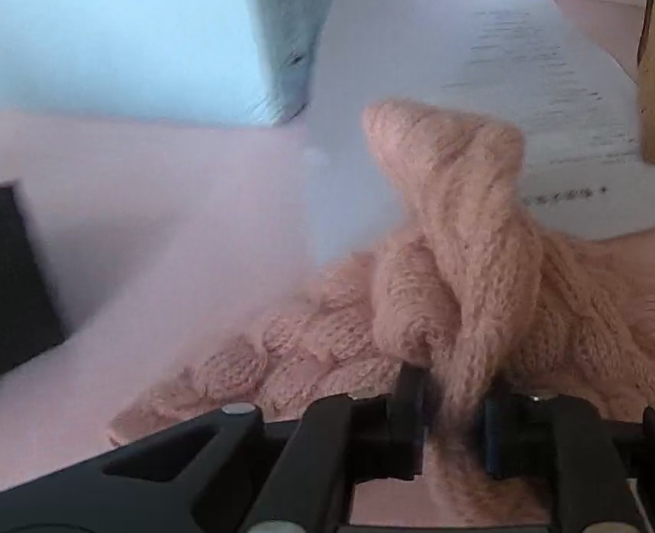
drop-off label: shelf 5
Depth estimate for the sweater at (464, 257), please.
Answer: 141 mm
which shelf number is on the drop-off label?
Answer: The drop-off label says shelf 5.
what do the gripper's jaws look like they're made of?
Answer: They look like black plastic with some metal fasteners.
What's the distance to the spot at pixel (569, 523) from the camera position?
Answer: 61 mm
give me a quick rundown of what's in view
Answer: A black two-fingered gripper is pinching a bunched-up piece of pink cable-knit fabric on a pale surface. Behind it there's a white sheet with printed text and a light blue boxy object. A dark object sits at the left edge and a bit of something tan shows at the right edge.
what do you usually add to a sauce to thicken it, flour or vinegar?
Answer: flour
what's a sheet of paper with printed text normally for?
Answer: It's normally used for giving people written information to read.
